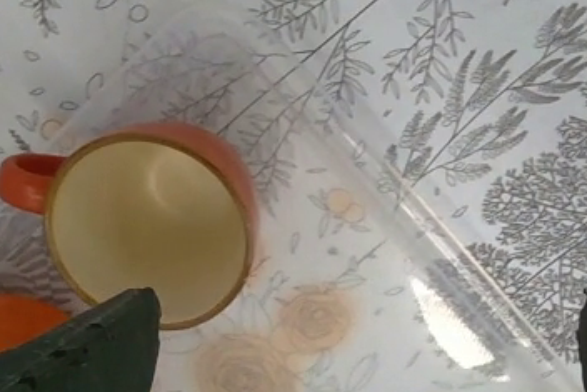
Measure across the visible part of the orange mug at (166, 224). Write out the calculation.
Actual size ≈ 6.6 cm
Edges: (52, 253), (256, 203)
Apparent size = √((256 − 52)² + (253 − 203)²) = 210 px
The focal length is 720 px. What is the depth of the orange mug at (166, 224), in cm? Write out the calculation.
Distance from the camera = focal length × actual size / apparent size = 720 × 6.6 / 210 = 22.6 cm
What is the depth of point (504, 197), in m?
0.269
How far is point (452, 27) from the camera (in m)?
0.248
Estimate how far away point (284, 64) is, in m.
0.255
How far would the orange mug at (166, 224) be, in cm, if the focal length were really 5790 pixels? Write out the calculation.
Distance from the camera = focal length × actual size / apparent size = 5790 × 6.6 / 210 = 182.0 cm
